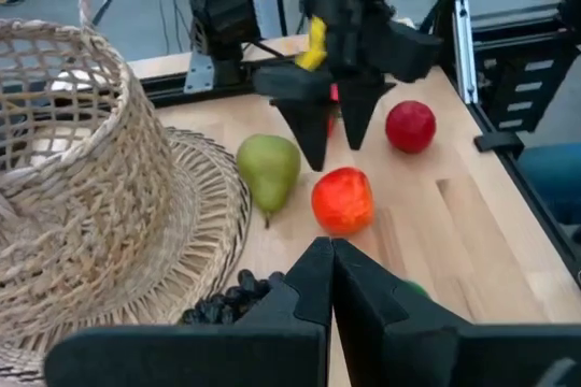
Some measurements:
what sideways move puts the gripper in line with the pear (centimeters)? Roughly is fine. Reply in plain English. It comes to 4 centimetres to the left.
From this vantage point, how far off is the pear (centimeters)? Roughly is fine. Reply in plain English. It's about 41 centimetres away.
